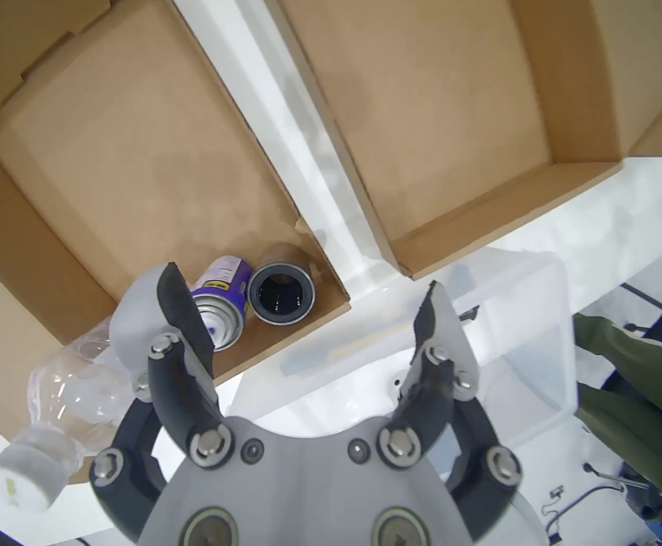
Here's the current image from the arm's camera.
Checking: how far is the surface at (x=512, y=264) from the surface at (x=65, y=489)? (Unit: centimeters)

64.7 cm

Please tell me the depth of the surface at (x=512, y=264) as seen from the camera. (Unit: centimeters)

18.7 cm

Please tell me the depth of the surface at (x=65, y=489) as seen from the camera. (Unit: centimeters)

30.6 cm

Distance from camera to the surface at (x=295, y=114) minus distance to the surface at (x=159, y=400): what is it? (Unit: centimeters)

14.5 cm

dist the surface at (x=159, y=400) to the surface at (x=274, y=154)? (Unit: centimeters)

20.8 cm

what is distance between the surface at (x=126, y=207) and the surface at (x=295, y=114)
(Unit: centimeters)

17.2 cm

